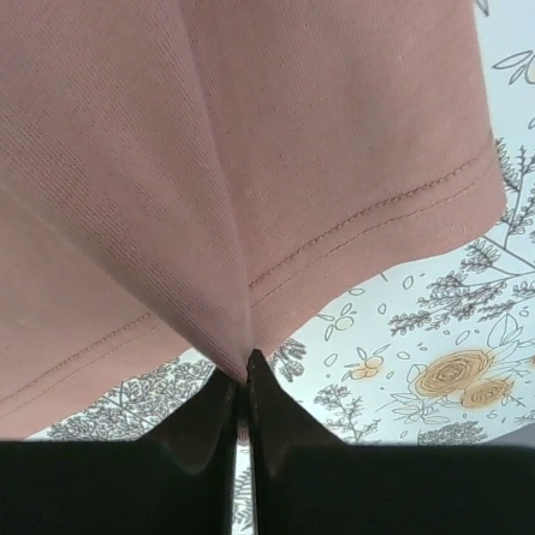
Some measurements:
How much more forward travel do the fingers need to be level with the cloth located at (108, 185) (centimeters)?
0.8 cm
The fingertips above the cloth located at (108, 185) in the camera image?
no
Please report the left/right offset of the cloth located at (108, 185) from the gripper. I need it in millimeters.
left 31 mm
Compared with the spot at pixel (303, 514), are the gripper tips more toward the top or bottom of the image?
top
